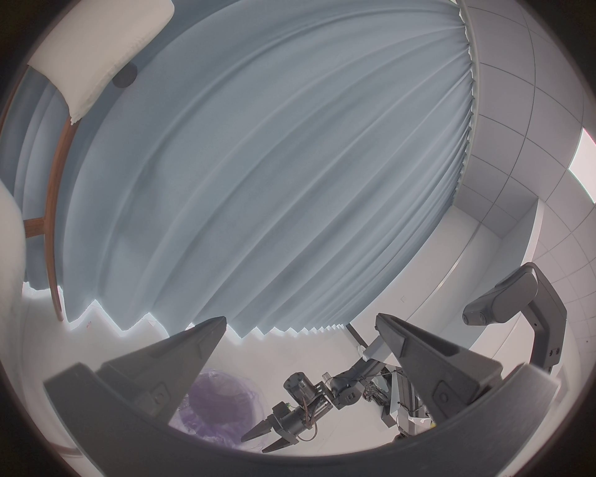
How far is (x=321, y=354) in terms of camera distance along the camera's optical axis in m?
1.196

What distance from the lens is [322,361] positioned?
3.673ft

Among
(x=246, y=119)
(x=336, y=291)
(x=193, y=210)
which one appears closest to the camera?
(x=246, y=119)

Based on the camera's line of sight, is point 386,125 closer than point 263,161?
No

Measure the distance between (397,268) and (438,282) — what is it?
2.490ft

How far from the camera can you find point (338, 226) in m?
0.666

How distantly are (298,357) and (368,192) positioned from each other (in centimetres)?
112.8

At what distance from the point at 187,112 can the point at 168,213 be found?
21.7 centimetres

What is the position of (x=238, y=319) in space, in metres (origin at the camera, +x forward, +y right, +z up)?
(0.746, -0.312, -0.413)

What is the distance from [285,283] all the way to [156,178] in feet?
2.018

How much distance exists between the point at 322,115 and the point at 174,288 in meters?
0.708

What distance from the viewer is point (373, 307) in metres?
2.105

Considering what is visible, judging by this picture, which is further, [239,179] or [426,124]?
[426,124]

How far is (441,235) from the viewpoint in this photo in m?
1.927

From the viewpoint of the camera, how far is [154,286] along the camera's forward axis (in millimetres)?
374

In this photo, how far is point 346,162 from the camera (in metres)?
0.504

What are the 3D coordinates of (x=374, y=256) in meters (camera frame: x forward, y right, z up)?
(1.074, 0.535, -0.126)

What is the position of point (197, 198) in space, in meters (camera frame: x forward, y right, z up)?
(0.290, -0.206, 0.082)

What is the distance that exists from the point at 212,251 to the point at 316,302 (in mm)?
825

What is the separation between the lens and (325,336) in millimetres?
1533

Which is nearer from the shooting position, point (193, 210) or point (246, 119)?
point (246, 119)

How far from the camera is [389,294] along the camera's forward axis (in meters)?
2.063

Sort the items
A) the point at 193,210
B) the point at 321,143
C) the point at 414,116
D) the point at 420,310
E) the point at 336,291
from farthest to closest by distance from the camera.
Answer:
the point at 420,310 → the point at 336,291 → the point at 414,116 → the point at 321,143 → the point at 193,210
